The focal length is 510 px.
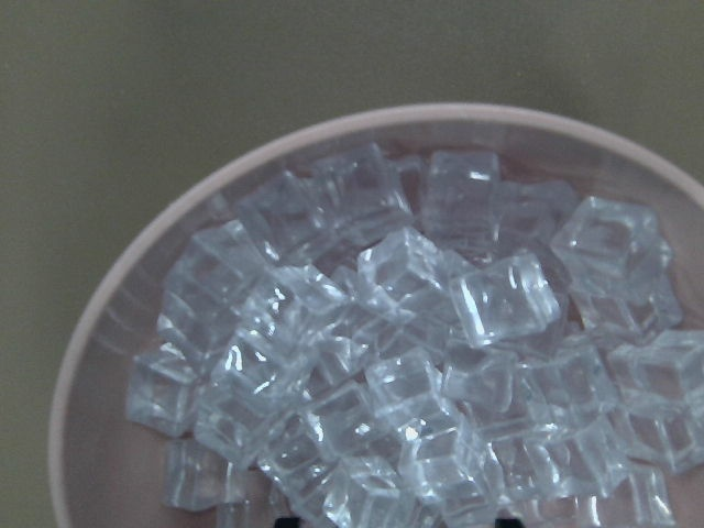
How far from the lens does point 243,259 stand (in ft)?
0.48

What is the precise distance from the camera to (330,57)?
19.9 centimetres

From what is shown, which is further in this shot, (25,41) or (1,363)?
(1,363)

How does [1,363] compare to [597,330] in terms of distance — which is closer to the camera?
[597,330]

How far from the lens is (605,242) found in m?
0.14

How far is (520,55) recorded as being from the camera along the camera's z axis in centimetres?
19.9

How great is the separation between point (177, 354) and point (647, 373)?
0.475 feet

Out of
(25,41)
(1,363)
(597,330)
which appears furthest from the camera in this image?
(1,363)

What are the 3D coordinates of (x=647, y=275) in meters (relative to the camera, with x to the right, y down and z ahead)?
(0.085, 0.004, 0.146)

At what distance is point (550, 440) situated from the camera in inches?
6.70

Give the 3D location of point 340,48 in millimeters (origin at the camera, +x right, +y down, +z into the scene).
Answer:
(-5, -83, 198)

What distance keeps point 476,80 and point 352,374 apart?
125 mm

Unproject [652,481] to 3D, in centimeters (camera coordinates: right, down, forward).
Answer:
(10.0, 7.3, 16.8)

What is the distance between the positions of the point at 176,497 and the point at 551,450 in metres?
0.13

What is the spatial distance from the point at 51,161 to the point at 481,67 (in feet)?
0.58

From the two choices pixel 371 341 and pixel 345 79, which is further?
pixel 345 79

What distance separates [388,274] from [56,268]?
0.15m

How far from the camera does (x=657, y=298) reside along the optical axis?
0.489ft

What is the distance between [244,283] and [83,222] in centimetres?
10.8

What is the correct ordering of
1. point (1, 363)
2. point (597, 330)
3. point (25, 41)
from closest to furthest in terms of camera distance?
point (597, 330) < point (25, 41) < point (1, 363)

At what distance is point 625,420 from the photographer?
16.5 cm

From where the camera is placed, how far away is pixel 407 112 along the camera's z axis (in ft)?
0.35

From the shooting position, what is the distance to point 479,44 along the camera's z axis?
198 mm
